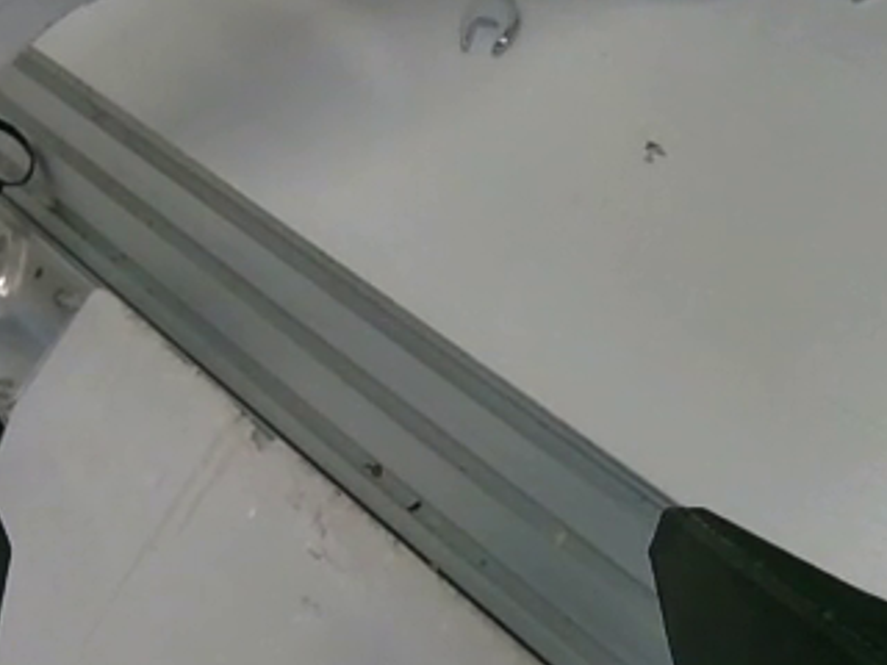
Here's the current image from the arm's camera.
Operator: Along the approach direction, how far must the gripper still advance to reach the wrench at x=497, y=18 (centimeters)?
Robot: 37.7 cm
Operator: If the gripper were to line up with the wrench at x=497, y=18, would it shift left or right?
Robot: right
